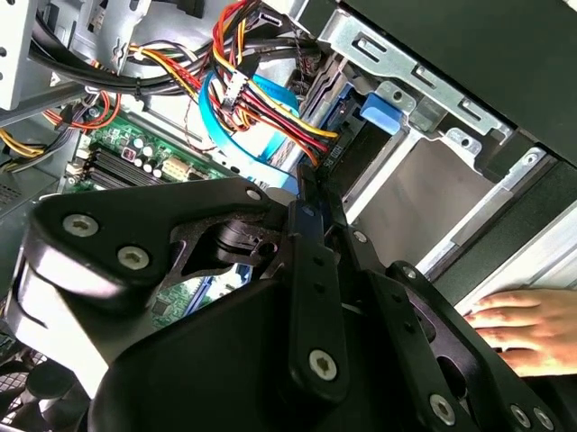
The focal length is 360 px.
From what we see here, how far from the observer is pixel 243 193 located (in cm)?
11.2

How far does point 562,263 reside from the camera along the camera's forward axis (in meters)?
0.36

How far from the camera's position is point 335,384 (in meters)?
0.06

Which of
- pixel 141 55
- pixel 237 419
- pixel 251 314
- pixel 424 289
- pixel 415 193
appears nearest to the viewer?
pixel 237 419

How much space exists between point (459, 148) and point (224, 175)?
0.22 meters

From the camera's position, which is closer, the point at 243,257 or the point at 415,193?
the point at 243,257

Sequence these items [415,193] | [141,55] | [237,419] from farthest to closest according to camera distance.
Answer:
[415,193] > [141,55] > [237,419]

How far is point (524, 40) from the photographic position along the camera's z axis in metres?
0.12

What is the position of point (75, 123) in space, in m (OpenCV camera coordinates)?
(-0.162, -0.069, 0.270)

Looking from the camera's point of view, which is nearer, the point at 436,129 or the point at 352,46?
the point at 352,46

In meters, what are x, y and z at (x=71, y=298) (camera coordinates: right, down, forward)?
(-0.041, 0.016, 0.068)

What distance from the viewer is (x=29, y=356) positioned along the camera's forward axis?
0.35 m

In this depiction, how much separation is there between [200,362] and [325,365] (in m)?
0.02

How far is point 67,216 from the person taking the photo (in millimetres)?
71

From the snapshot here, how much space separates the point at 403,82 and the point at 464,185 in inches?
3.38

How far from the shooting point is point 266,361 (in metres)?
0.07

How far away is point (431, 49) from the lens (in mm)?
123

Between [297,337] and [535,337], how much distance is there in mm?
401

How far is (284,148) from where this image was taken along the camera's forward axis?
218 mm

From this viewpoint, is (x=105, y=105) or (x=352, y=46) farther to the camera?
(x=105, y=105)

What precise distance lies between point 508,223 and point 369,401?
118 millimetres

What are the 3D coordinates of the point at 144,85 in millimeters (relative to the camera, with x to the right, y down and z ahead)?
(-101, -92, 251)

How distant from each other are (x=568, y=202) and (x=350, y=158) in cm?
9.1
